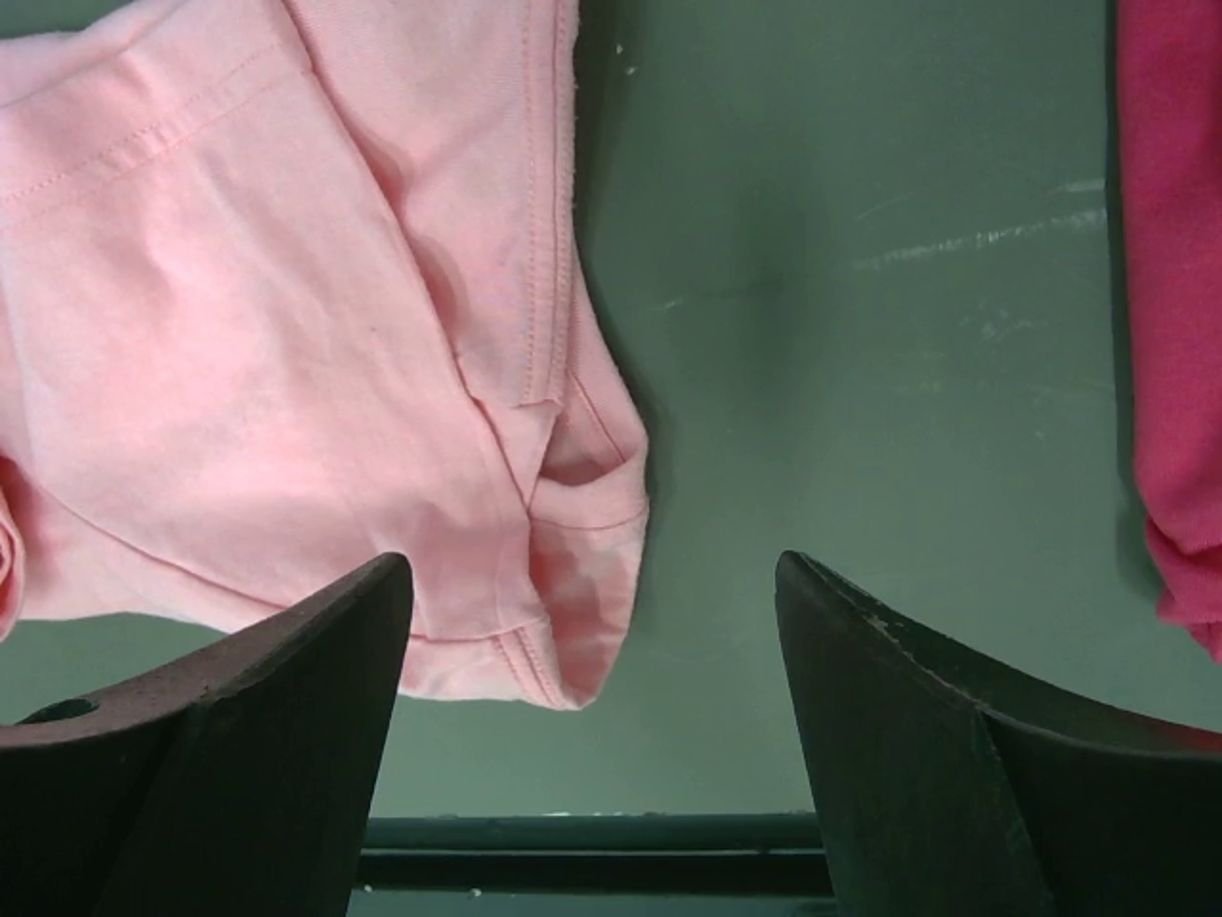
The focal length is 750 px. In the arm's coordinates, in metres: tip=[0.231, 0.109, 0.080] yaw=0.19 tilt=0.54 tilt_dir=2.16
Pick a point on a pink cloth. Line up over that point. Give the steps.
Pink cloth: pixel (302, 348)
Where the gripper would land: (646, 460)
Gap right in the picture ≈ -0.099 m
Gap up in the picture ≈ 0.025 m
Picture right, in the arm's axes = (cos(yaw), sin(yaw)) = (cos(0.19), sin(0.19)) = (0.982, 0.189)
Picture up, in the arm's axes = (-sin(yaw), cos(yaw)) = (-0.189, 0.982)
Move = gap right × picture right + gap up × picture up = -0.099 × (0.982, 0.189) + 0.025 × (-0.189, 0.982) = (-0.102, 0.006) m
Target = tip + move = (0.231, 0.109) + (-0.102, 0.006) = (0.129, 0.115) m
Length of the move = √((-0.102)² + 0.006²) = 0.102 m
Already lined up (within 0.02 m)? 0.102 ≥ 0.02, so no
